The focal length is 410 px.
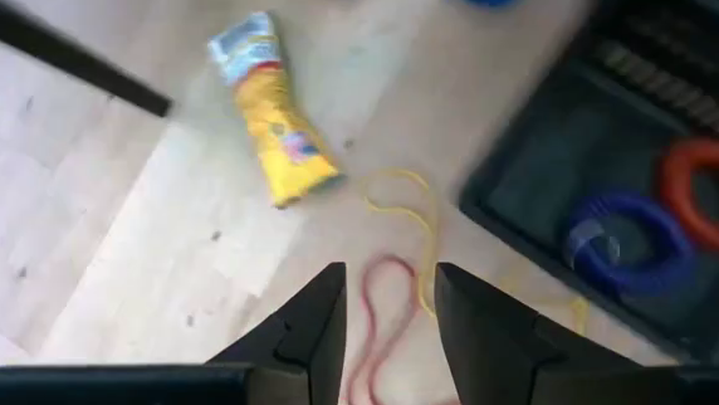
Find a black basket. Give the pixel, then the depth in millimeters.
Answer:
[536,151], 198 millimeters

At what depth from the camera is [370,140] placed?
8.22 inches

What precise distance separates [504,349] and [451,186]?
142 mm

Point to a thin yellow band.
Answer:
(425, 224)

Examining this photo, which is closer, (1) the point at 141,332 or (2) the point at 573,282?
(2) the point at 573,282

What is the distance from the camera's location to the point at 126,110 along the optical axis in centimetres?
22.2

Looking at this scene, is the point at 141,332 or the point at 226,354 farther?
the point at 141,332

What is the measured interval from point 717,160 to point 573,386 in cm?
19.0

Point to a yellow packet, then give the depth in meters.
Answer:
[275, 116], 0.183 meters

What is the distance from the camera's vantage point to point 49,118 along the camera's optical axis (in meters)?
0.23

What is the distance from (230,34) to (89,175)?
113 millimetres

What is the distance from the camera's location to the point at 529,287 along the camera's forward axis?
0.20 metres

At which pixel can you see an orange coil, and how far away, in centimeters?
[709, 189], 18.8 centimeters

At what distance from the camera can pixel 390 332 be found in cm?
20.3

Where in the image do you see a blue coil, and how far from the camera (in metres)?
(624, 240), 0.191 metres

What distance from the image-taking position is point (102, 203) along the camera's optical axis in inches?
8.69

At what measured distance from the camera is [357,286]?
0.674ft

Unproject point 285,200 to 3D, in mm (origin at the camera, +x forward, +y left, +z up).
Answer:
(189, 34, 1)

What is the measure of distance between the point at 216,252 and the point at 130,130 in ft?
0.28

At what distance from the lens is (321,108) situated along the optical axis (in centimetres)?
21.2

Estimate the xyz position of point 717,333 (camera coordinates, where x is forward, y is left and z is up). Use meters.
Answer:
(0.185, -0.161, -0.059)
